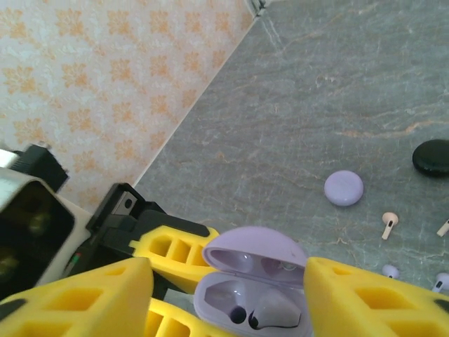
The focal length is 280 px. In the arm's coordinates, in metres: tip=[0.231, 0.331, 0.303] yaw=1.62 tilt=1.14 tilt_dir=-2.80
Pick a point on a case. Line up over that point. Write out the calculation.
Case: at (261, 262)
Where the gripper would land: (259, 282)
Error right in the image: about 0.003 m
Error up in the image: about 0.007 m
Image right, in the arm's axes = (cos(yaw), sin(yaw)) = (cos(1.62), sin(1.62)) = (-0.049, 0.999)
Image up, in the arm's axes = (-sin(yaw), cos(yaw)) = (-0.999, -0.049)
Move = error right * image right + error up * image up = 0.003 * (-0.049, 0.999) + 0.007 * (-0.999, -0.049) = (-0.007, 0.003) m
Target = tip + move = (0.231, 0.331) + (-0.007, 0.003) = (0.224, 0.334) m
Length of the move = sqrt((-0.007)^2 + 0.003^2) = 0.008 m
Lined up before the move (within 0.02 m)? 0.008 < 0.02, so yes
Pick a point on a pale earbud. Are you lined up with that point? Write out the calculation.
Pale earbud: at (276, 310)
Where the gripper would land: (259, 282)
Error right in the image: about 0.006 m
Error up in the image: about -0.010 m
Image right, in the arm's axes = (cos(yaw), sin(yaw)) = (cos(1.62), sin(1.62)) = (-0.049, 0.999)
Image up, in the arm's axes = (-sin(yaw), cos(yaw)) = (-0.999, -0.049)
Move = error right * image right + error up * image up = 0.006 * (-0.049, 0.999) + (-0.010) * (-0.999, -0.049) = (0.010, 0.006) m
Target = tip + move = (0.231, 0.331) + (0.010, 0.006) = (0.241, 0.337) m
Length of the move = sqrt(0.010^2 + 0.006^2) = 0.012 m
Lined up (within 0.02 m)? 0.012 < 0.02, so yes
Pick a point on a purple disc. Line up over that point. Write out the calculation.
Purple disc: at (344, 186)
Where the gripper would land: (259, 282)
Error right in the image: about 0.017 m
Error up in the image: about 0.159 m
Image right, in the arm's axes = (cos(yaw), sin(yaw)) = (cos(1.62), sin(1.62)) = (-0.049, 0.999)
Image up, in the arm's axes = (-sin(yaw), cos(yaw)) = (-0.999, -0.049)
Move = error right * image right + error up * image up = 0.017 * (-0.049, 0.999) + 0.159 * (-0.999, -0.049) = (-0.160, 0.009) m
Target = tip + move = (0.231, 0.331) + (-0.160, 0.009) = (0.071, 0.340) m
Length of the move = sqrt((-0.160)^2 + 0.009^2) = 0.160 m
Lined up before the move (within 0.02 m)? 0.160 >= 0.02, so no
